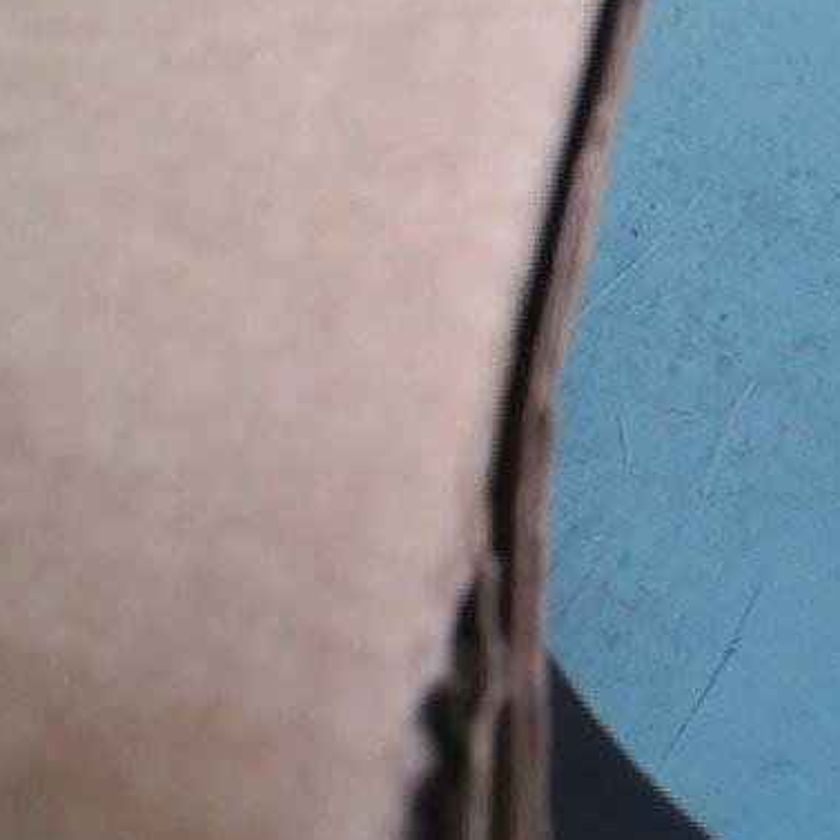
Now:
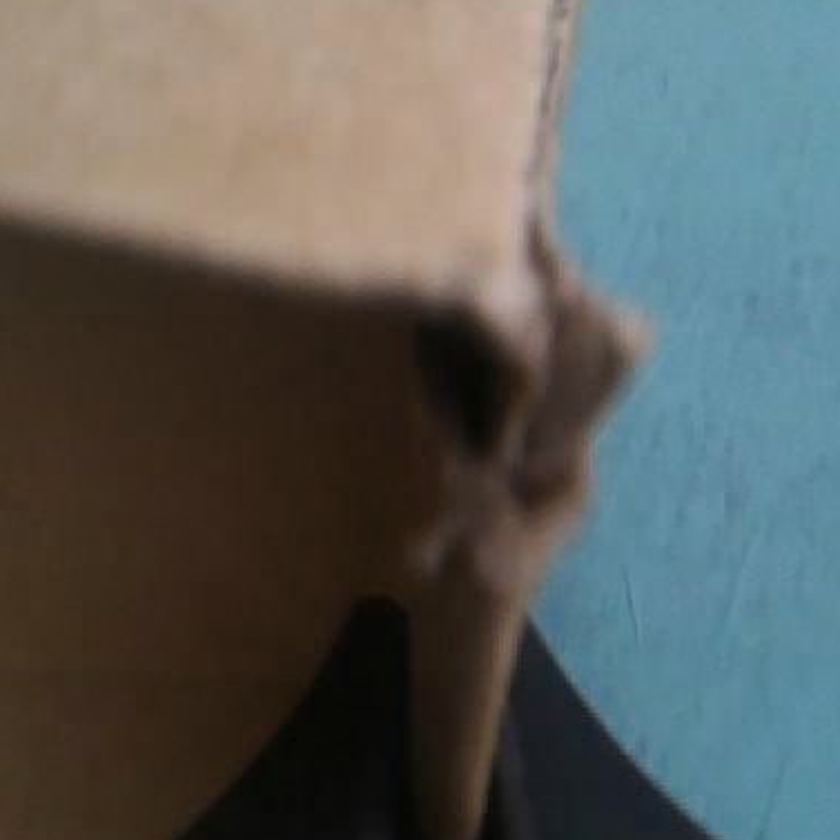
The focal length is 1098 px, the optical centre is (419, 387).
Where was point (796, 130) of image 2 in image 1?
[797, 66]
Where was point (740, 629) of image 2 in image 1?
[724, 469]
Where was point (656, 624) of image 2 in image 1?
[646, 458]
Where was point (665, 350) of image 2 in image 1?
[670, 231]
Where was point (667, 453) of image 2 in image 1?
[666, 315]
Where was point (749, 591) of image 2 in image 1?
[734, 438]
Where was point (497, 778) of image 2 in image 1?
on the gripper
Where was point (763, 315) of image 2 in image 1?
[760, 211]
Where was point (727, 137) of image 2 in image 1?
[736, 66]
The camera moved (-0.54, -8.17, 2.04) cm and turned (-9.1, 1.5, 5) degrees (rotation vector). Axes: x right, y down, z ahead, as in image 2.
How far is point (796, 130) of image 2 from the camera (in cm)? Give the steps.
In image 1: (797, 66)
Lens distortion: small
Corrected for the turn = (797, 66) rotated by (9.1, -1.5, -5) degrees = (750, -164)
Disparity in y = -164 - 130 = -294 px
Pixels from centre = -164 - 387 = -551 px
Depth = (focal length × move down - pixels from centre × move ahead) / disparity = (1098 × (-8.17) - (-551) × 2.04) / (-294) = (-8970.66 - (-1124.04)) / (-294) = -7846.62 / (-294) = 26.7 cm
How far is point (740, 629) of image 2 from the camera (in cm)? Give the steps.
In image 1: (724, 469)
Lens distortion: small
Corrected for the turn = (724, 469) rotated by (9.1, -1.5, -5) degrees = (692, 269)
Disparity in y = 269 - 629 = -360 px
Pixels from centre = 269 - 387 = -118 px
Depth = (focal length × move down - pixels from centre × move ahead) / disparity = (1098 × (-8.17) - (-118) × 2.04) / (-360) = (-8970.66 - (-240.72)) / (-360) = -8729.94 / (-360) = 24.2 cm
